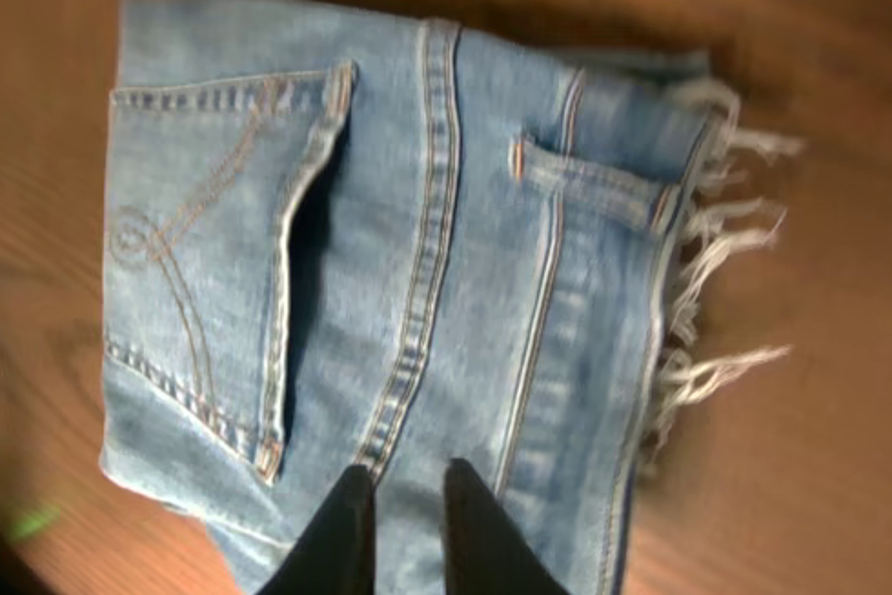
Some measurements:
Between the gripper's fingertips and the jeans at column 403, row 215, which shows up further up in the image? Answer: The jeans at column 403, row 215.
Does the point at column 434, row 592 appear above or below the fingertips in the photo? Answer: Below.
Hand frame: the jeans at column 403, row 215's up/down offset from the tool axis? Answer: Up: 0.014 metres.
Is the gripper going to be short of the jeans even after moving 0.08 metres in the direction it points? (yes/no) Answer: Yes.
